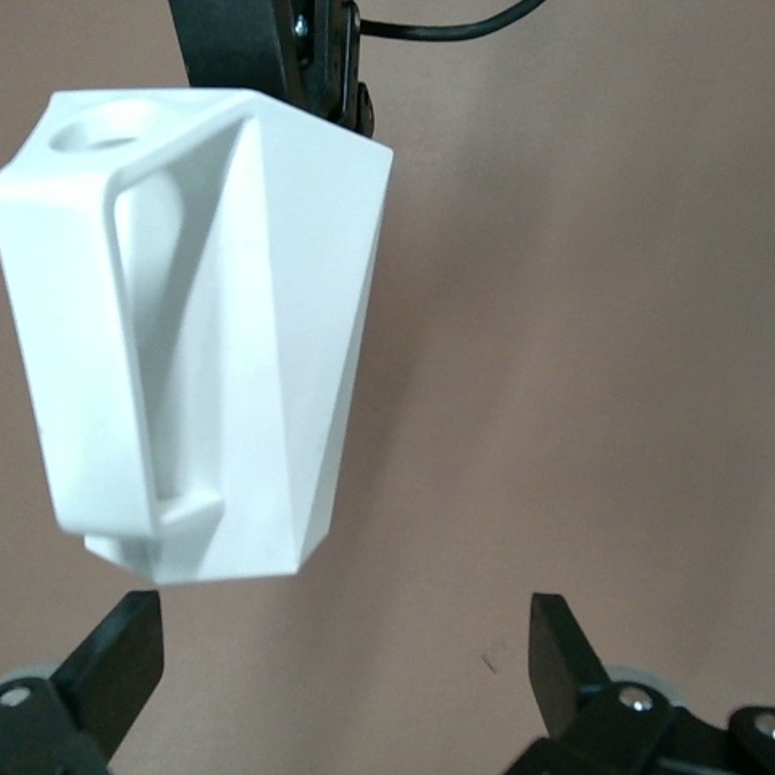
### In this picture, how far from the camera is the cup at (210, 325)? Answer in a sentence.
The camera is separated from the cup at (210, 325) by 18.3 centimetres.

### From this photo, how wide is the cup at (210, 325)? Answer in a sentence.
The estimated width of the cup at (210, 325) is 10.3 centimetres.

